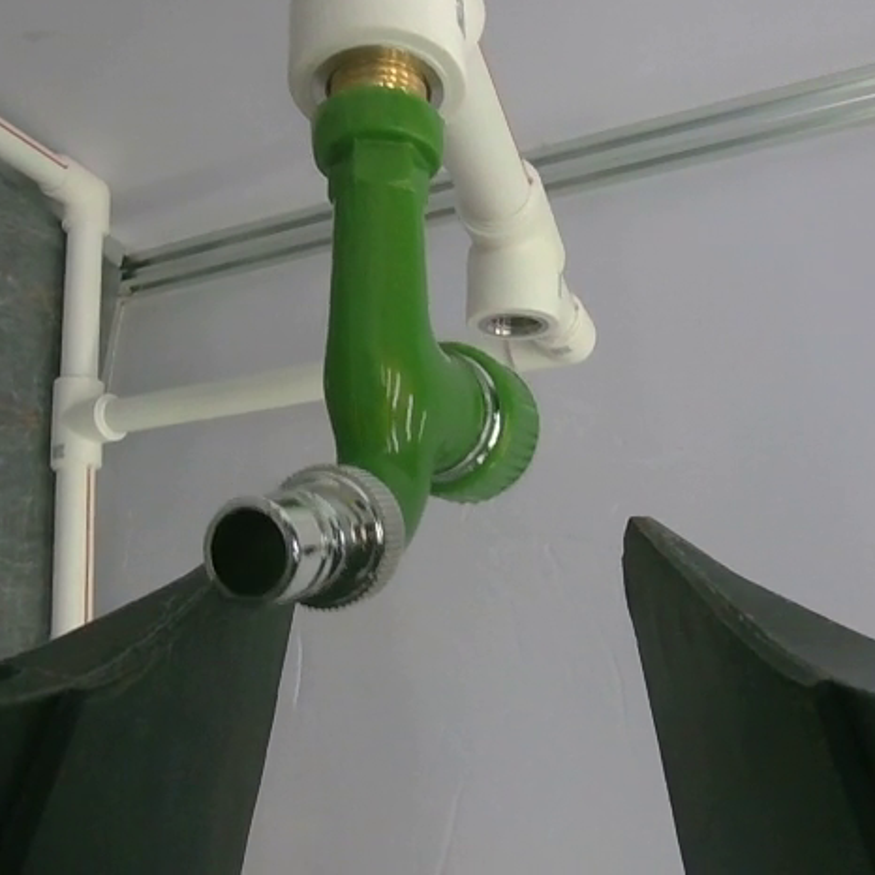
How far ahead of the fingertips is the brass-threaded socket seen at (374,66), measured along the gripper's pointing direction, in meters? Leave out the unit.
0.070
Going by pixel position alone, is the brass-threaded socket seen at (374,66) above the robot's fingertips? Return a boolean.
True
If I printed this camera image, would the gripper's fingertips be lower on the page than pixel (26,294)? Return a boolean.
True
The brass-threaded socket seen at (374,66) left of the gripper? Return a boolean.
True
